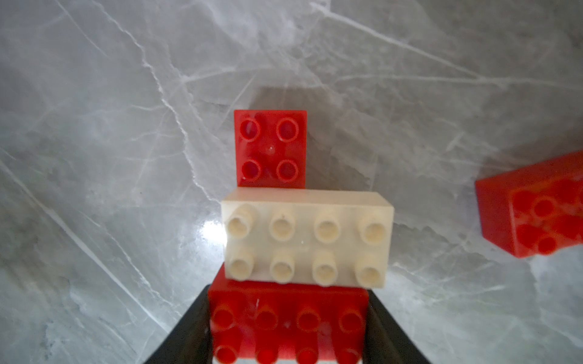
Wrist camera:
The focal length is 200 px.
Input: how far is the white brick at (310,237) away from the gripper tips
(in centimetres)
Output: 3.6 centimetres from the fingertips.
